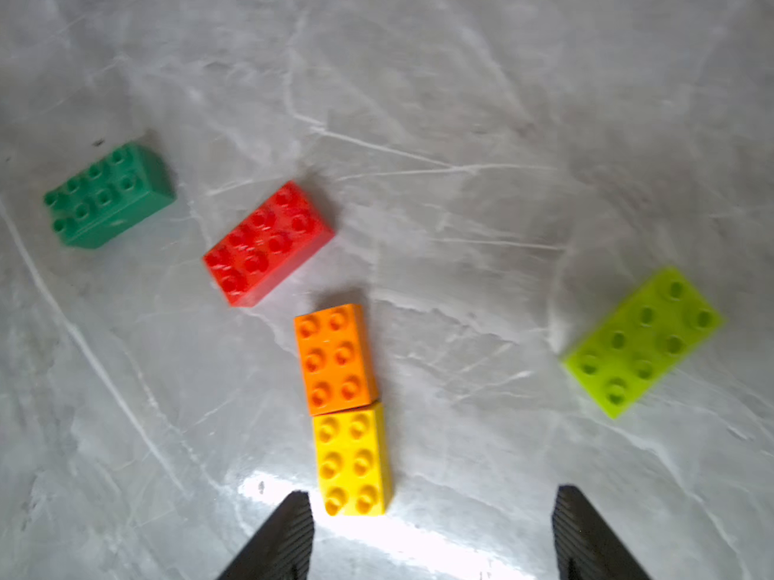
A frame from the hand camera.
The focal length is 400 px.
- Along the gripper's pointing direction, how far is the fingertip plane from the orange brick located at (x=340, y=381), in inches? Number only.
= 3.8
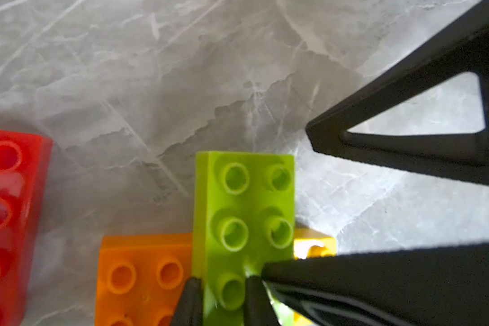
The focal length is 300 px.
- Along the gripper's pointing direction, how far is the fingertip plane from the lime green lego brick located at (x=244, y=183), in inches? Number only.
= 0.7
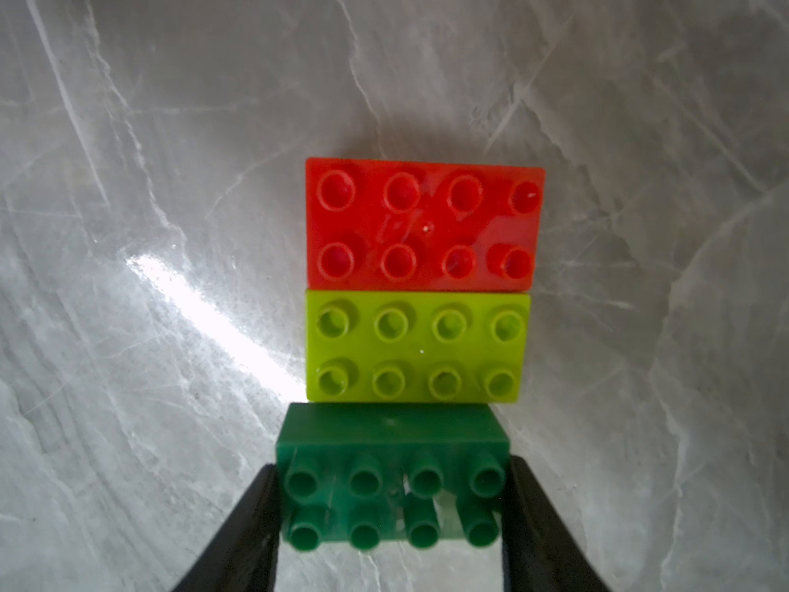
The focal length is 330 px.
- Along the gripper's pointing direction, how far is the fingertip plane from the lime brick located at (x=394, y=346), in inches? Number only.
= 0.6
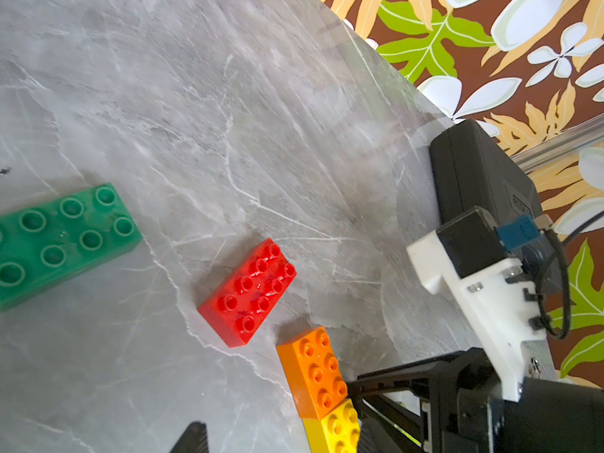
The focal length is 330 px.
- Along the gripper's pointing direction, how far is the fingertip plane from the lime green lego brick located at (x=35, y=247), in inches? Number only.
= 2.5
